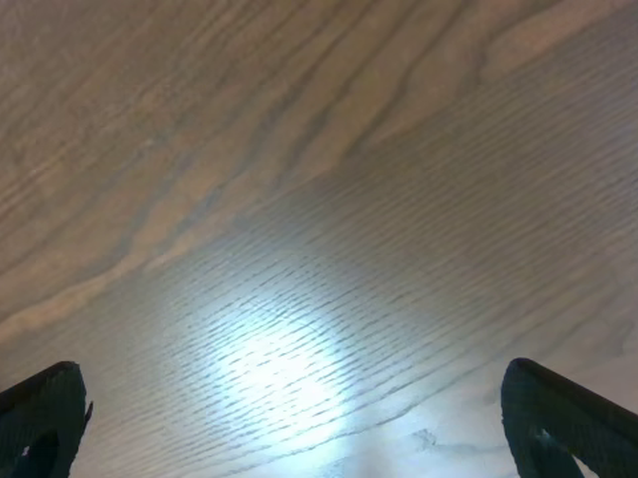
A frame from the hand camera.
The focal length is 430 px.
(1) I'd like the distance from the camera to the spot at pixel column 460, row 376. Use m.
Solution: 0.276 m
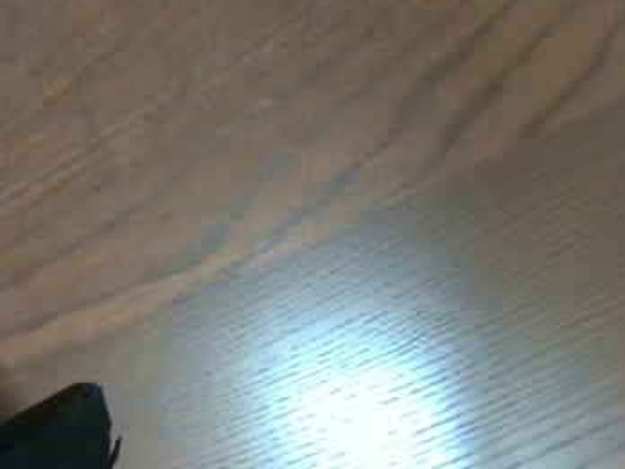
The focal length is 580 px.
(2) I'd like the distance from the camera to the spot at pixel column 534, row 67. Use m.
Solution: 0.230 m
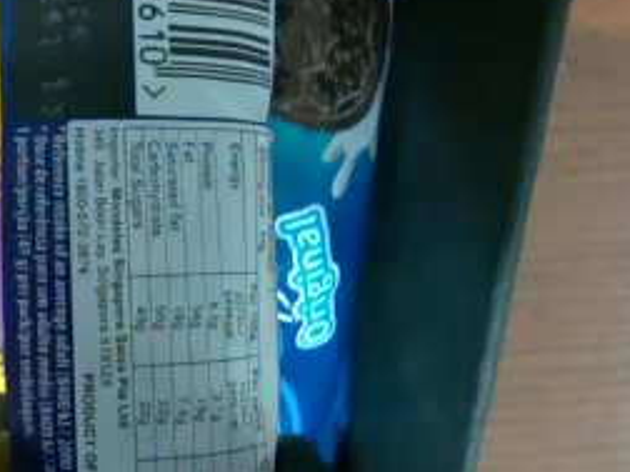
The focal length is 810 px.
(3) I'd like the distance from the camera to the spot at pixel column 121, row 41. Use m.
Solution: 0.079 m
